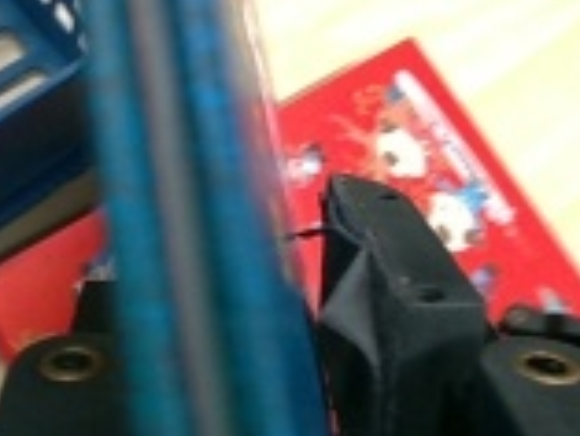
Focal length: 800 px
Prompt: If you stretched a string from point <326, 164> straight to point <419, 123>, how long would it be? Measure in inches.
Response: Roughly 2.3 inches in a straight line.

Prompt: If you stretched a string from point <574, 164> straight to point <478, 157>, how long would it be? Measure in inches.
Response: Roughly 4.1 inches in a straight line.

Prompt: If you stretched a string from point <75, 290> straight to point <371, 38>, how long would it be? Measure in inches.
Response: Roughly 9.2 inches in a straight line.

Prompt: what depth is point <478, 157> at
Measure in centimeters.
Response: Its depth is about 39.5 centimeters.

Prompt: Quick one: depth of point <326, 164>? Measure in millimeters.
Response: Estimated at 357 millimeters.

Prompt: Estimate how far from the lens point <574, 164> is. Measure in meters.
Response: Looks like 0.471 meters.

